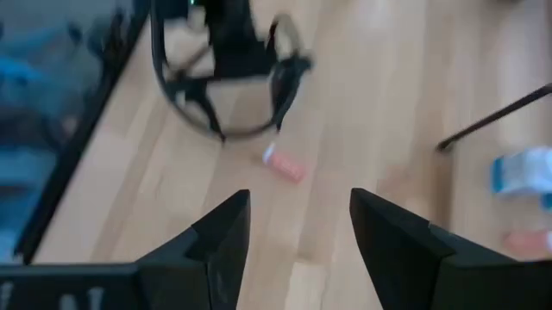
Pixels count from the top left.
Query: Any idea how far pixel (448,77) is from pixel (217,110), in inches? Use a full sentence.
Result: distance from pixel (448,77) to pixel (217,110) is roughly 15.6in
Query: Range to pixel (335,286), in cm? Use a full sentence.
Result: The camera is separated from pixel (335,286) by 36.8cm.
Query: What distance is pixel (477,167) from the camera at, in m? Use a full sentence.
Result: The camera is separated from pixel (477,167) by 0.381m.
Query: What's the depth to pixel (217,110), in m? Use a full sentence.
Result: The z-distance from the camera to pixel (217,110) is 0.436m.
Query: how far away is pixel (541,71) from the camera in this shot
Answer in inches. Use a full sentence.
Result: Pixel (541,71) lies at roughly 19.3in from the camera.
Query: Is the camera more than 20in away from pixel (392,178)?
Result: nope
